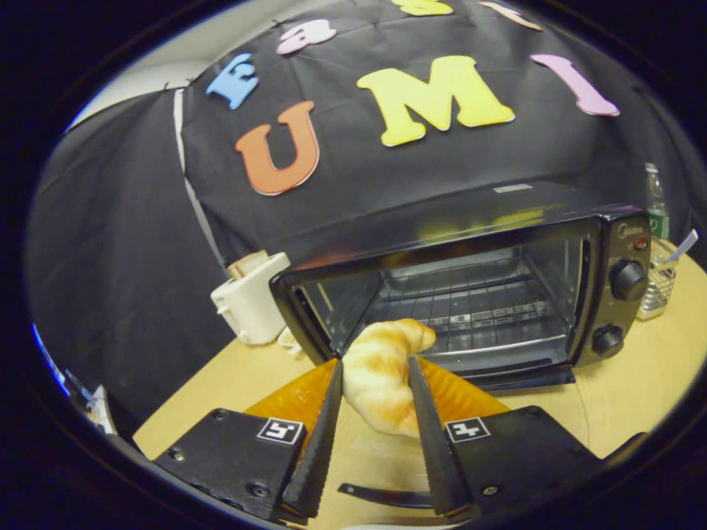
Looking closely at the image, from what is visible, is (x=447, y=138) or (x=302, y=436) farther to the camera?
(x=447, y=138)

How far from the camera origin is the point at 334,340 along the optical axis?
26.5cm

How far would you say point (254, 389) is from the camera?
326 mm

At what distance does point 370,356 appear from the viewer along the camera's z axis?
132 mm

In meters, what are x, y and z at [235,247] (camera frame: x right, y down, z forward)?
(-0.439, -0.074, 0.796)

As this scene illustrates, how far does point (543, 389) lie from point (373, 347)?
0.729 ft

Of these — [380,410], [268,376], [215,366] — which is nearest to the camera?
[380,410]

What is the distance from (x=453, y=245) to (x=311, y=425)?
0.147 m

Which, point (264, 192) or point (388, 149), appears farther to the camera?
point (264, 192)

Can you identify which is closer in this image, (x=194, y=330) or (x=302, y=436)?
(x=302, y=436)

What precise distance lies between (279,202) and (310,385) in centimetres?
66.5

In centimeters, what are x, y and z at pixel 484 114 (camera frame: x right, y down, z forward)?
(30.2, -41.9, 39.2)

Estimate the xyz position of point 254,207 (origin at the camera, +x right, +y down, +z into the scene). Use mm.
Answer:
(-325, -211, 704)

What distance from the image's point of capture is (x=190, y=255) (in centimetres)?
73.9

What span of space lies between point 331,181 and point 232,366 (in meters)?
0.562

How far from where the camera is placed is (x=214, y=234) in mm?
795

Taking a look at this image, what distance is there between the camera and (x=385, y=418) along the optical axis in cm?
9.6

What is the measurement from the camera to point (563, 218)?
11.6 centimetres

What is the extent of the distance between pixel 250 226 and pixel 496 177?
0.741m

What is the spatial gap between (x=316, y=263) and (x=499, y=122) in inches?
22.28

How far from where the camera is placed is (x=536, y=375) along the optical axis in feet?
0.558

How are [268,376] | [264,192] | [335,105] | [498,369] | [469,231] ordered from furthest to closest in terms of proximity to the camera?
[264,192] → [335,105] → [268,376] → [498,369] → [469,231]

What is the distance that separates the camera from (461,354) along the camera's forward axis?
0.243 m
